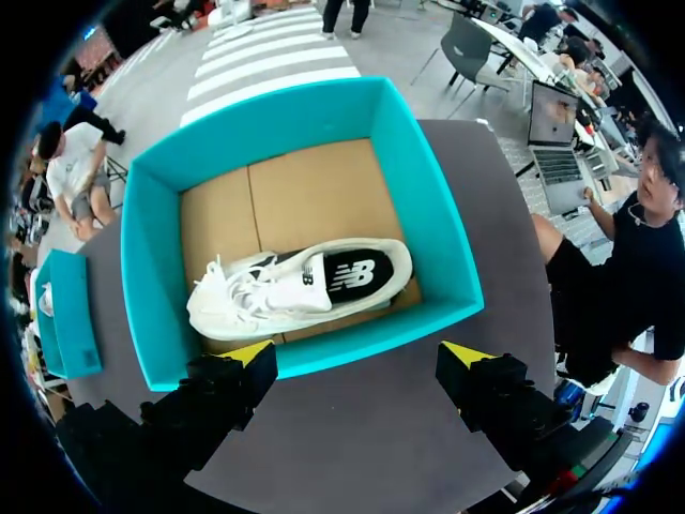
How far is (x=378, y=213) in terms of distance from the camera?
0.331 metres

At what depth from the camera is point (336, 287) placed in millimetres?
262

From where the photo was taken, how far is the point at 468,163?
37.6cm

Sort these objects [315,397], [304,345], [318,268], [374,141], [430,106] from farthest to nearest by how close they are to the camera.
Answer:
[430,106]
[374,141]
[315,397]
[304,345]
[318,268]

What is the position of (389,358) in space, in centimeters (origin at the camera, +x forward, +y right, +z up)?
(31.0, 4.6, -13.9)

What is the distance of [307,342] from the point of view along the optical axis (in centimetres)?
26.8

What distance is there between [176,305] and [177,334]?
0.043 meters

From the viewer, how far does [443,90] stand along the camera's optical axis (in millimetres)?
1408

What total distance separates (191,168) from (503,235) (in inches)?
21.74

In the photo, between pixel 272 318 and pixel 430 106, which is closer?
pixel 272 318

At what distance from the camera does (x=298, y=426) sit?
11.00 inches

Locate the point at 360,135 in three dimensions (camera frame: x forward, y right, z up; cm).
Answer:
(33.3, 0.4, 21.3)

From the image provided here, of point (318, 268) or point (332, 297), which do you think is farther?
point (332, 297)

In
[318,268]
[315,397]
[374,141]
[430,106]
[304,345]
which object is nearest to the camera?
[318,268]

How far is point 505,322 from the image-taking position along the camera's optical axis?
34.0 centimetres

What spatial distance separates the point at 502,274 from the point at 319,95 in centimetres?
40.9

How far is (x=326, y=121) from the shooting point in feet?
0.909

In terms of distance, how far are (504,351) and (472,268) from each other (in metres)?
0.267

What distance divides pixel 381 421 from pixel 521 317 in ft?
1.056

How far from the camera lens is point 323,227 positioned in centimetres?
31.9

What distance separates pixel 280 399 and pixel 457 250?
0.317m

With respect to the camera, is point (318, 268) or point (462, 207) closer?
point (318, 268)

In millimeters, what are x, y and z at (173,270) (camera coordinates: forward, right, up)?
(255, -275, -10)
